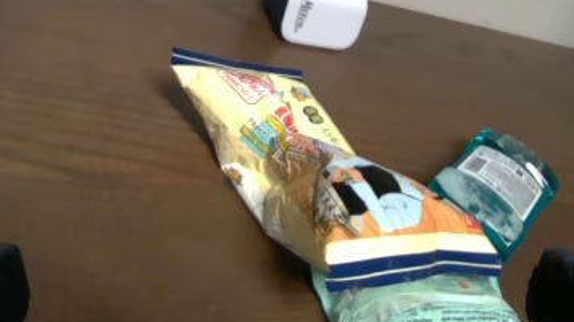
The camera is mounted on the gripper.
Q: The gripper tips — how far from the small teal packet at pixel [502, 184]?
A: Close to 330 mm.
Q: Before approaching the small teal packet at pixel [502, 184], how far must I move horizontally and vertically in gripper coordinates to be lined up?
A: It's 165 mm right and 155 mm down in the gripper's frame.
